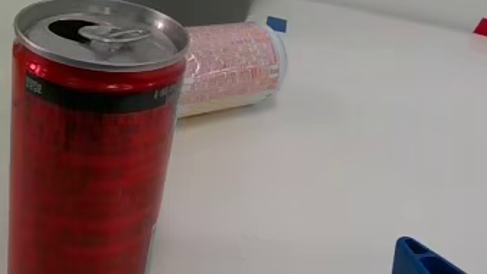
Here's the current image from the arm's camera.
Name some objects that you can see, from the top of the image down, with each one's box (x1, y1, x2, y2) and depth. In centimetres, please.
blue tape piece: [267, 16, 287, 33]; 52.5 cm
pink can: [179, 22, 287, 117]; 32.8 cm

